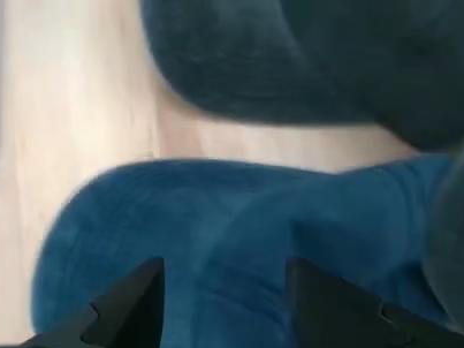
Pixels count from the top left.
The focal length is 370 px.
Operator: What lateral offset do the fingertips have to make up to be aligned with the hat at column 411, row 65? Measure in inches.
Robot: right: 4in
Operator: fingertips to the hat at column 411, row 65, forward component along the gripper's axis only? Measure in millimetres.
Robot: 95mm
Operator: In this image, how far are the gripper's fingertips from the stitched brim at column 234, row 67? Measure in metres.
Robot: 0.14m
